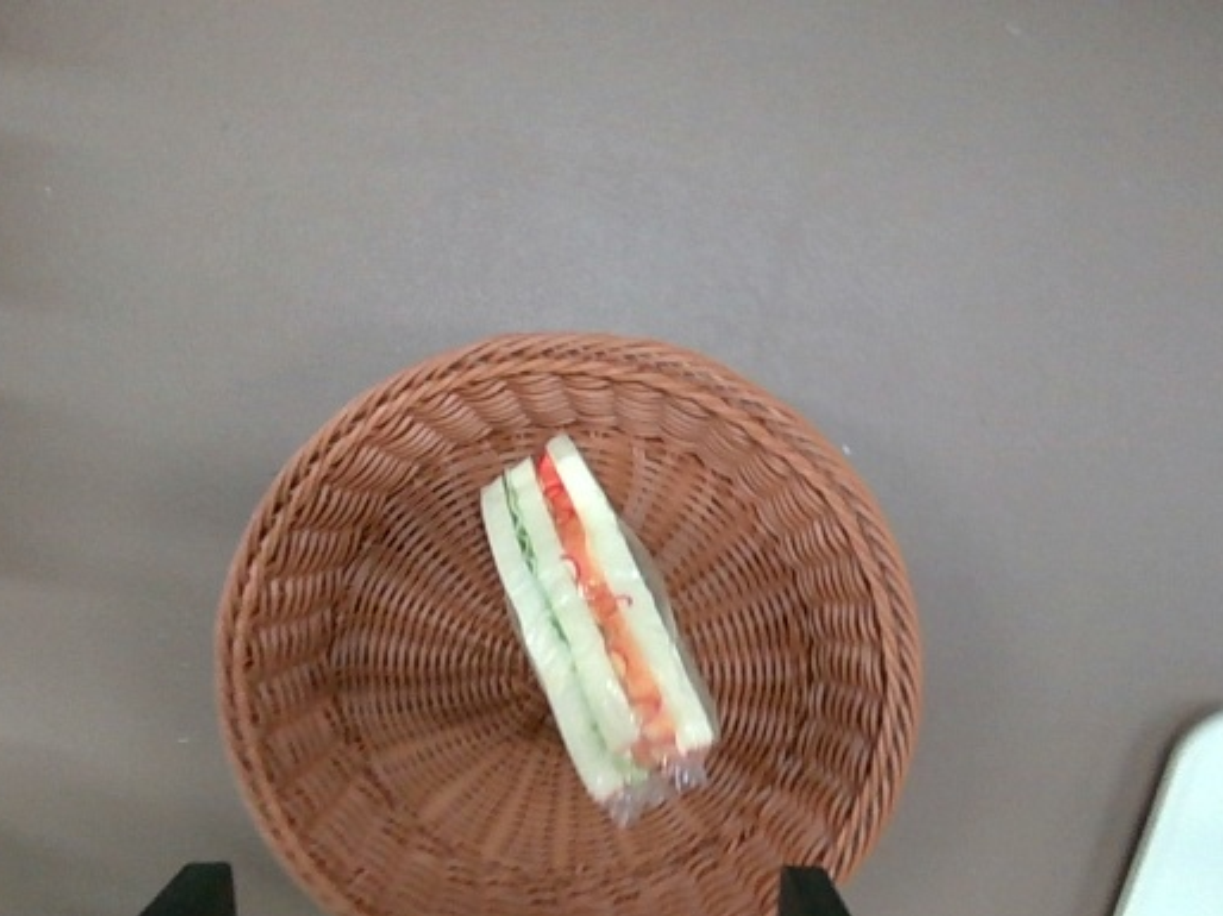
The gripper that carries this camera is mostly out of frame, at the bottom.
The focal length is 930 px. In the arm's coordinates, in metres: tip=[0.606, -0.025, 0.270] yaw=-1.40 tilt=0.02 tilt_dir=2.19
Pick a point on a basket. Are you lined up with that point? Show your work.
Basket: pixel (410, 783)
Spot straight below the gripper: (556, 645)
Error right in the image ≈ -0.075 m
Error up in the image ≈ -0.089 m
Image right, in the arm's axes = (cos(yaw), sin(yaw)) = (cos(-1.40), sin(-1.40)) = (0.170, -0.985)
Image up, in the arm's axes = (-sin(yaw), cos(yaw)) = (0.985, 0.170)
Move = error right × image right + error up × image up = -0.075 × (0.170, -0.985) + (-0.089) × (0.985, 0.170) = (-0.100, 0.059) m
New position = tip + move = (0.606, -0.025) + (-0.100, 0.059) = (0.506, 0.034) m
Distance to move = √((-0.100)² + 0.059²) = 0.116 m
Lined up (within 0.02 m)? 0.116 ≥ 0.02, so no
